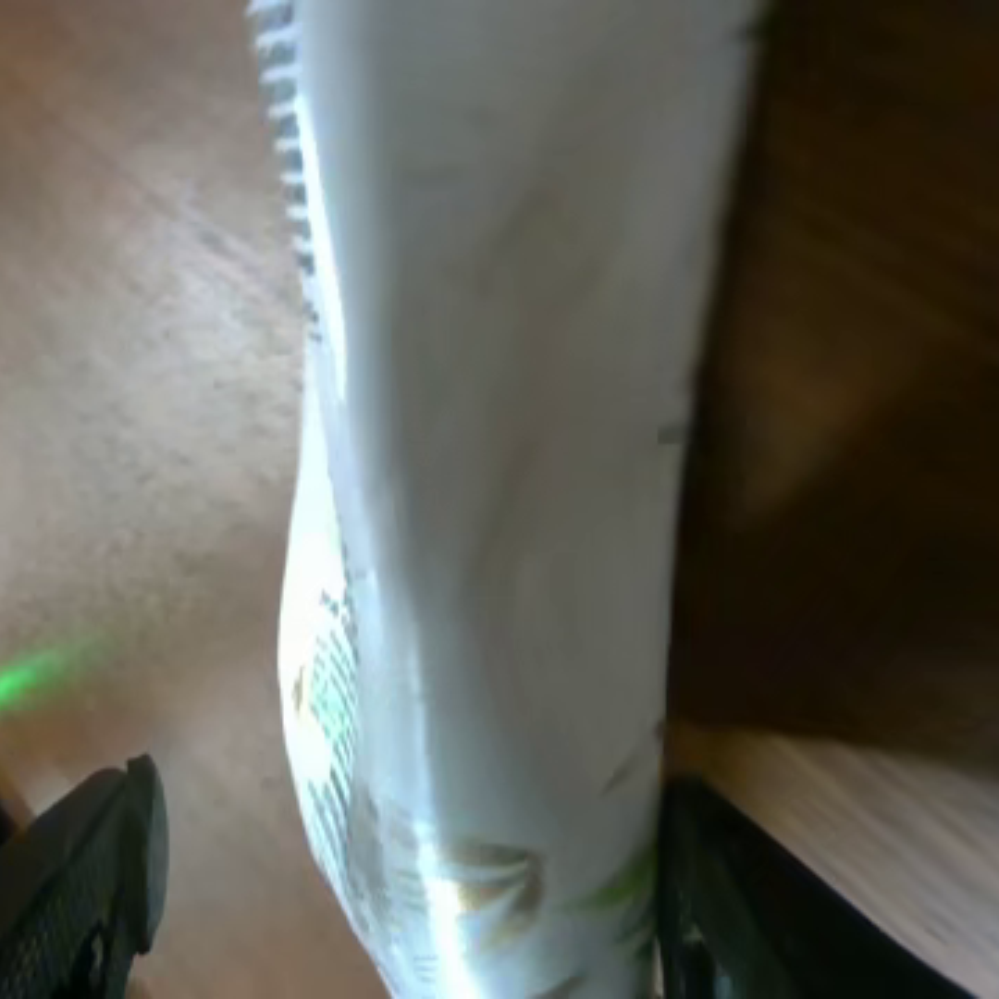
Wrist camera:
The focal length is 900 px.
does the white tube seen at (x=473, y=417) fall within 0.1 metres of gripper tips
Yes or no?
Yes.
